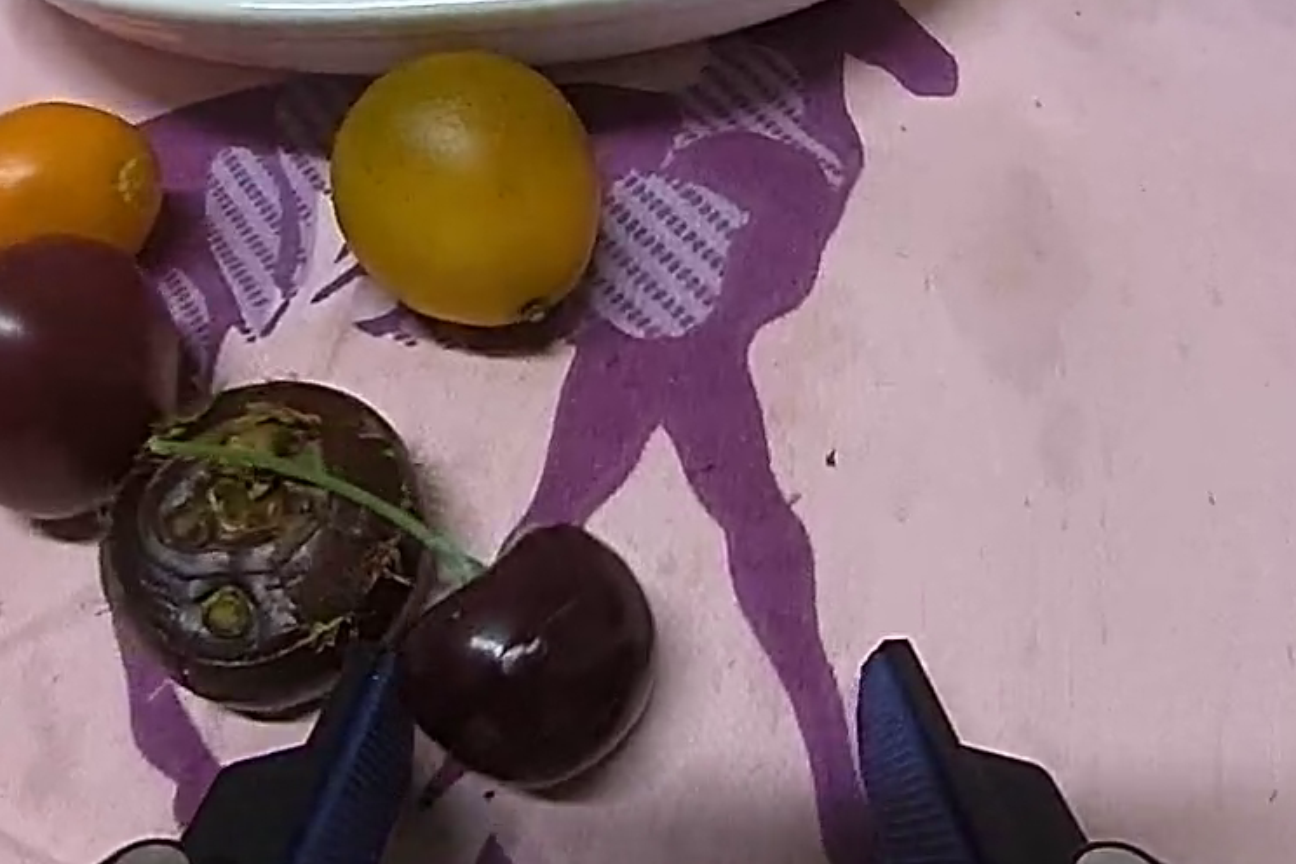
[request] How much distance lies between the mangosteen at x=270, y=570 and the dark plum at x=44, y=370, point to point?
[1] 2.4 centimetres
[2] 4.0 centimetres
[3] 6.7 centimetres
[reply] [2] 4.0 centimetres
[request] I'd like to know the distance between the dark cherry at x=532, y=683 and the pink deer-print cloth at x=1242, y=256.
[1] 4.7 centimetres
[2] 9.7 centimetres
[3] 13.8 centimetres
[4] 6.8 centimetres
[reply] [3] 13.8 centimetres
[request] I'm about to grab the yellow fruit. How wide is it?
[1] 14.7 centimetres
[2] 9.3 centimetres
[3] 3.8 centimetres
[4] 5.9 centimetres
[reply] [3] 3.8 centimetres
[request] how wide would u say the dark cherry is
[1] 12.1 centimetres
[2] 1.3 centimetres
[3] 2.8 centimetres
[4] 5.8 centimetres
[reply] [3] 2.8 centimetres
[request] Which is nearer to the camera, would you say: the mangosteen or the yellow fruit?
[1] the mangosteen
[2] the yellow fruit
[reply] [1] the mangosteen
